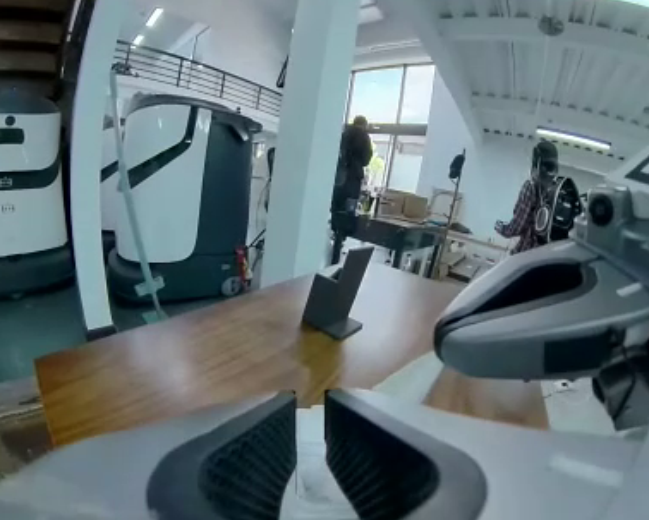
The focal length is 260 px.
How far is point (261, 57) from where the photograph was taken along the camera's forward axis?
5.20m

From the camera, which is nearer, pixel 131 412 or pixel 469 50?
pixel 131 412

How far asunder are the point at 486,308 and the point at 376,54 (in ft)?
21.24

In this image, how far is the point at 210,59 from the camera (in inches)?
178.35

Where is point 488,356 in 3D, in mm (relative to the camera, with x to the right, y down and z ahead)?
(74, 43, 104)

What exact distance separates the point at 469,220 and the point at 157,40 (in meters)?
8.24

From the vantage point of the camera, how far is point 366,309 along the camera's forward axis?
22.60 inches

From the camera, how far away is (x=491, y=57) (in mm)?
2167

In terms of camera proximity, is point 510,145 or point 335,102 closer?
point 335,102

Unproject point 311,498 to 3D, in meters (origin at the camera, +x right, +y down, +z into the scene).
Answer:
(-0.005, 0.147, 0.127)

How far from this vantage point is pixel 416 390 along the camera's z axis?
12.84 inches

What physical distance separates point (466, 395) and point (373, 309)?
27.8cm

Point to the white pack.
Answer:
(313, 500)

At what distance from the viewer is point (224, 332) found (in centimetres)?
39.4

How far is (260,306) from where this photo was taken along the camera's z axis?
505 millimetres

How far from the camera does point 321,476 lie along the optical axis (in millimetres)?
144

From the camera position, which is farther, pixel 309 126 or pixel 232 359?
pixel 309 126

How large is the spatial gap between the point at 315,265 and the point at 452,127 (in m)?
5.03
